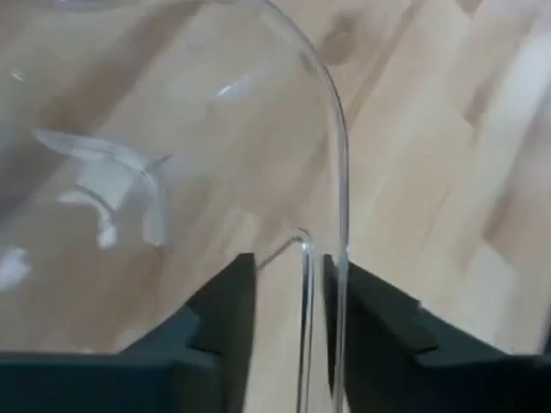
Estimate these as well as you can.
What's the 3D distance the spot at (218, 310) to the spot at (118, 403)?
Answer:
Approximately 1.4 inches
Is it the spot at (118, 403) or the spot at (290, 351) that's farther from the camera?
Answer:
The spot at (290, 351)
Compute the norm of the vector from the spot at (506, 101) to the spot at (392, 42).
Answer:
Approximately 4.2 inches
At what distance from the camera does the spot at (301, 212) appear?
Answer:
Approximately 7.9 inches
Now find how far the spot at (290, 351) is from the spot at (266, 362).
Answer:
Approximately 0.5 inches
